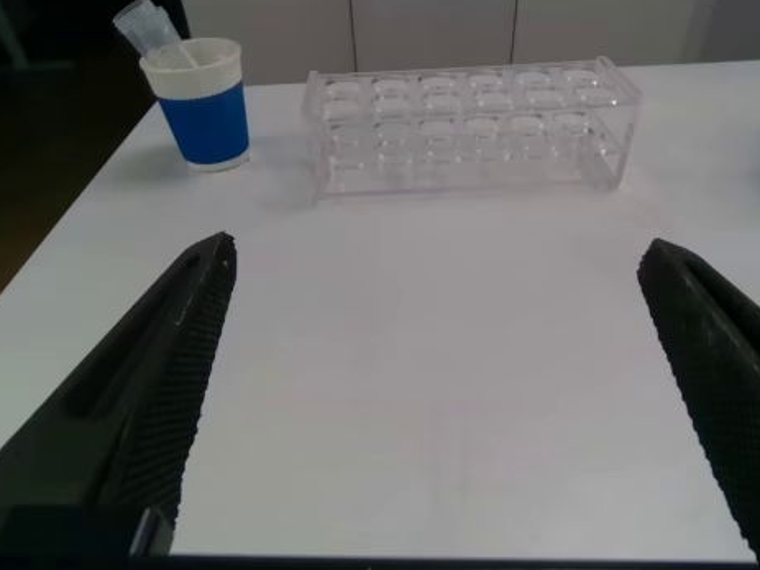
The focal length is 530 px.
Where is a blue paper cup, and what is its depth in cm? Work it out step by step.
Location: (197, 92)
Endpoints: (184, 42), (236, 164)
Span in pixels = √((236 − 184)² + (164 − 42)²) = 133 px
Real span ≈ 10.8 cm
Distance from the camera = focal length × real span ÷ span in pixels = 530 × 10.8 ÷ 133 = 43.0 cm
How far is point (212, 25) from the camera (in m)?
1.103
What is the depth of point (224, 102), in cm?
42.1
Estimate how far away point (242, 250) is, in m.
0.373
